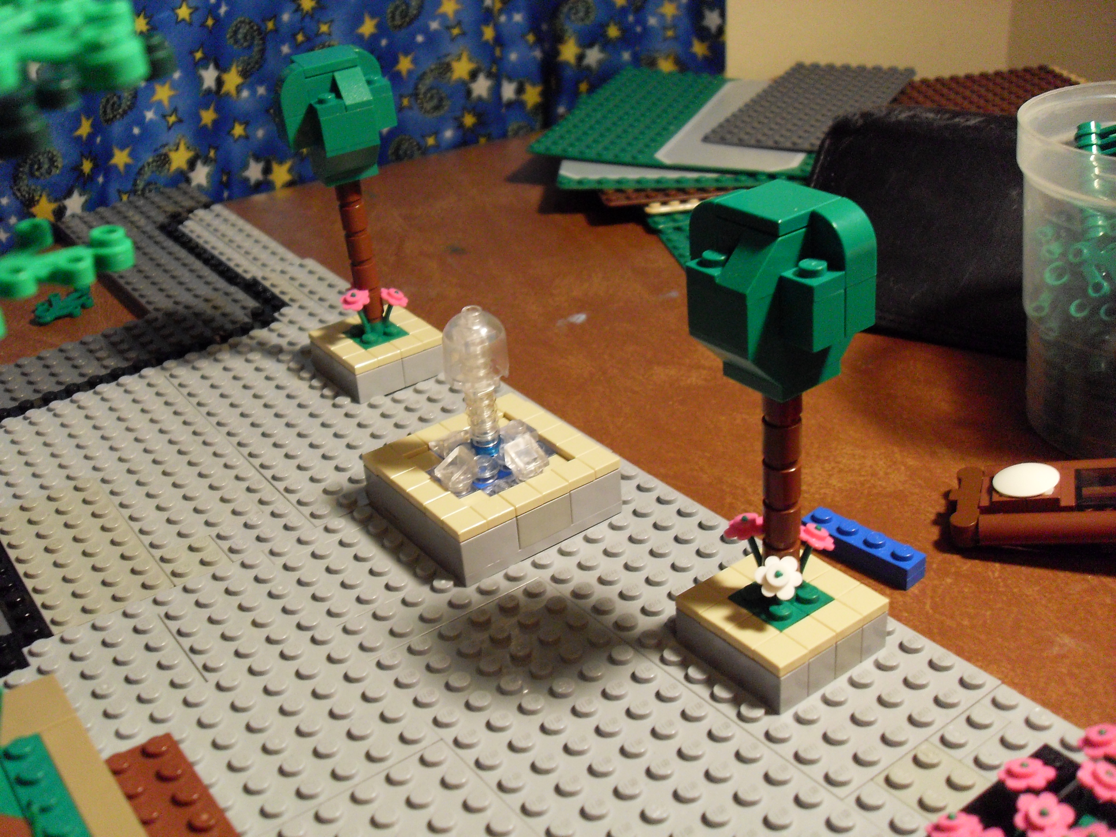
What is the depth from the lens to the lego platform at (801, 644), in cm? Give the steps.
Edge pixels: (676, 633), (886, 633)
Physical span parallel to the image plane ~ 4.6 cm
Apparent span = 886 - 676 = 210 px
Focal length ~ 1190 px
Distance from the camera = focal length * physical span / apparent span = 1190 * 4.6 / 210 = 26.1 cm
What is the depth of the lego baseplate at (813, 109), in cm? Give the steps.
Edge pixels: (704, 140), (914, 73)
Physical span parallel to the image plane ~ 10.6 cm
Apparent span = sqrt((914 - 704)**2 + (140 - 73)**2) = 220 px
Distance from the camera = focal length * physical span / apparent span = 1190 * 10.6 / 220 = 57.3 cm
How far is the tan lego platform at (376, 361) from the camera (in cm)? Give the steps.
Edge pixels: (319, 370), (438, 330)
Physical span parallel to the image plane ~ 4.1 cm
Apparent span = sqrt((438 - 319)**2 + (370 - 330)**2) = 126 px
Distance from the camera = focal length * physical span / apparent span = 1190 * 4.1 / 126 = 38.7 cm
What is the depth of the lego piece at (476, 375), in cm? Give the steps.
Edge pixels: (471, 305), (483, 450)
Physical span parallel to the image plane ~ 3.6 cm
Apparent span = sqrt((483 - 471)**2 + (450 - 305)**2) = 145 px
Distance from the camera = focal length * physical span / apparent span = 1190 * 3.6 / 145 = 29.5 cm
